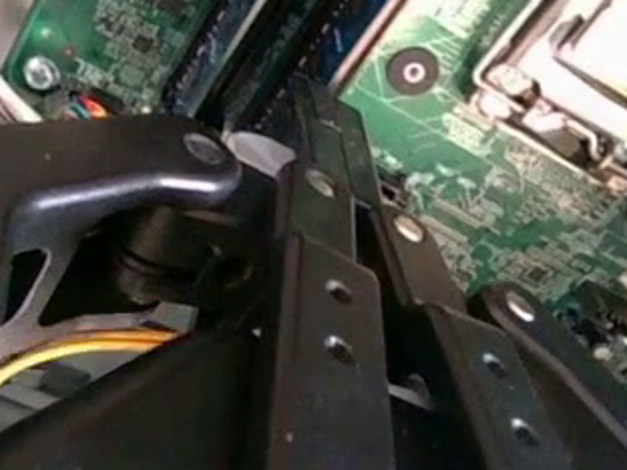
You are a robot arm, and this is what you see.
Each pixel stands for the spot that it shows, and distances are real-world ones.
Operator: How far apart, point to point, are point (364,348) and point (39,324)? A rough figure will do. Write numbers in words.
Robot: Four centimetres.
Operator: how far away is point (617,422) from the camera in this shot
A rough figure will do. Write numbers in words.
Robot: Ten centimetres.
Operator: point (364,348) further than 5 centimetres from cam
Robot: Yes.
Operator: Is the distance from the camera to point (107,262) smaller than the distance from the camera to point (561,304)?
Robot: Yes.
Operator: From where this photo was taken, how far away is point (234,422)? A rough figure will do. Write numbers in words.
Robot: Eight centimetres.
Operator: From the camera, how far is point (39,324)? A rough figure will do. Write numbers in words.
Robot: Ten centimetres.
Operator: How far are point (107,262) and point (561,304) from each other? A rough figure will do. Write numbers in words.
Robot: Fifteen centimetres.
